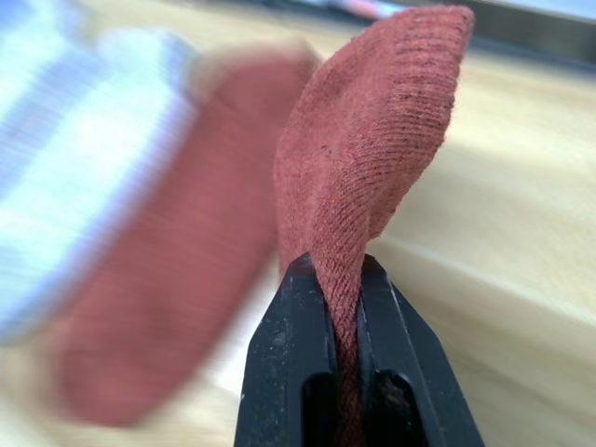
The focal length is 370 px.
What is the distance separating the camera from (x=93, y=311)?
17.0 centimetres

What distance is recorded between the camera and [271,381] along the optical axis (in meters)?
0.056

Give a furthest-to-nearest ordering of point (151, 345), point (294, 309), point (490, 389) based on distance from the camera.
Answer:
point (151, 345) > point (490, 389) > point (294, 309)

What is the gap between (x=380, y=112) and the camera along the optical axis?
0.069 meters

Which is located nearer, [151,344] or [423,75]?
[423,75]

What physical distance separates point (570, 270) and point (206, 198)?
152 millimetres

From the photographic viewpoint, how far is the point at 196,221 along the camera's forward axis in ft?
0.576

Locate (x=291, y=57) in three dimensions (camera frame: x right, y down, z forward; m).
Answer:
(-0.004, -0.087, 0.190)

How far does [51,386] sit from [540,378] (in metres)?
0.196

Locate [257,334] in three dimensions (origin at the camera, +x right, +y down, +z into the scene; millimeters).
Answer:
(-7, 20, 63)

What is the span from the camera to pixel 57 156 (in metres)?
0.208

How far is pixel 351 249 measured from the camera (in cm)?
7.0

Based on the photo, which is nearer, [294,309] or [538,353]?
[294,309]

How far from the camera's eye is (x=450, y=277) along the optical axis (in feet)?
0.437

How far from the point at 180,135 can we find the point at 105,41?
98 millimetres

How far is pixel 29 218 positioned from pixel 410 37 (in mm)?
214

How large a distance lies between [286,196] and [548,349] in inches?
3.87

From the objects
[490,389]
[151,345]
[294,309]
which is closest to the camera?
[294,309]

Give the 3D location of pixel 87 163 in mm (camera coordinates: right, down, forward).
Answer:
(-119, -33, 201)

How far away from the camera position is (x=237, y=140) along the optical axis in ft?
0.605

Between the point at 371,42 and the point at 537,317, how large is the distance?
10.4 cm

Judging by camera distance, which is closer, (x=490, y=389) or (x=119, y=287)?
(x=490, y=389)

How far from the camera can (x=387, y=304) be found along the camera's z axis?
0.066 metres
